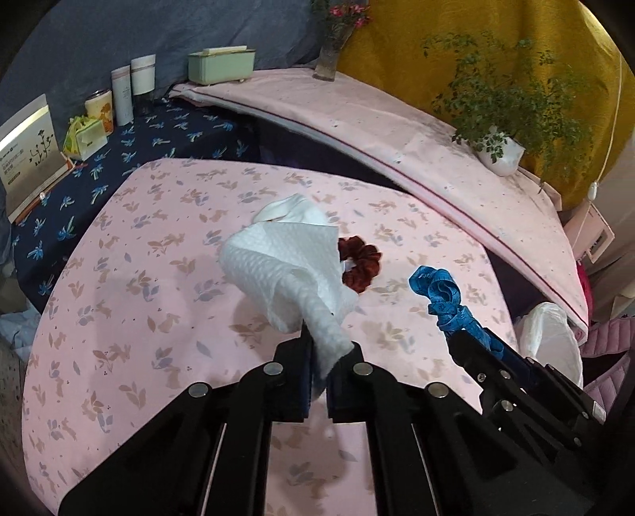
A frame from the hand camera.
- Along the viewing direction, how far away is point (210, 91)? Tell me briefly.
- In this image, the depth of point (210, 91) is roughly 51.9 centimetres.
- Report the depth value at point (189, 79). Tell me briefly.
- In this image, the depth of point (189, 79) is roughly 56.1 centimetres.
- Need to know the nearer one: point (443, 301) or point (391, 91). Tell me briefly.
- Point (443, 301) and point (391, 91) differ in depth, and the closer of them is point (443, 301).
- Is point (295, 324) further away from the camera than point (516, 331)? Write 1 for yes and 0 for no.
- 0
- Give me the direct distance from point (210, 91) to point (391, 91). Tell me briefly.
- In the real scene, point (210, 91) and point (391, 91) are separated by 77.5 centimetres, point to point.
